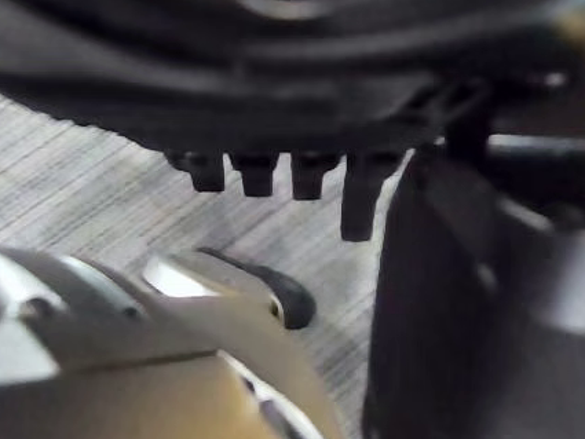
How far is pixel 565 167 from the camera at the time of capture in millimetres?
44

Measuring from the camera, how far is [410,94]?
0.054 meters

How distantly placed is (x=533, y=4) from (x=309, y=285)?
0.572 m

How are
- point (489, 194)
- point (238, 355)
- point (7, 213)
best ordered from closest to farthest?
point (489, 194) < point (238, 355) < point (7, 213)

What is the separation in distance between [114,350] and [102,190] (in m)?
0.539

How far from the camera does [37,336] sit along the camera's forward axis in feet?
0.236

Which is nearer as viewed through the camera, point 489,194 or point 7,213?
point 489,194

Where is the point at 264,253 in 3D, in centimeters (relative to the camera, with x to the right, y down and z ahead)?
(-4.0, 5.0, 59.1)

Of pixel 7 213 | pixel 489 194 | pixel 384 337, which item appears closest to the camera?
pixel 489 194

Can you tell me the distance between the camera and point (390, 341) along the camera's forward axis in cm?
6.2

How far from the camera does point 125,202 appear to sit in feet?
1.836

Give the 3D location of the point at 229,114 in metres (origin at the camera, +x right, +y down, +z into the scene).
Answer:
(-0.010, -0.016, 0.061)

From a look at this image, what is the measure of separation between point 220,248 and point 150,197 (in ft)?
0.396

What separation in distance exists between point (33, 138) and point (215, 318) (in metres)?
0.503

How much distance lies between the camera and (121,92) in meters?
0.057

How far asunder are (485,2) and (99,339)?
0.257 feet

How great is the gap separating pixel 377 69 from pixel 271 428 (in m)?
0.062

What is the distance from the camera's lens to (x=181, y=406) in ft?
0.208

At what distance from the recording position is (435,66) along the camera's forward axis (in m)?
0.050

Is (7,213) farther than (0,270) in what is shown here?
Yes

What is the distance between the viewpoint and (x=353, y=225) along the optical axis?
0.169 meters

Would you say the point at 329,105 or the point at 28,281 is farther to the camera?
the point at 28,281

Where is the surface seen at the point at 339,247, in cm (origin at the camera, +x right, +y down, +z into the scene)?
(6.8, 4.1, 60.7)
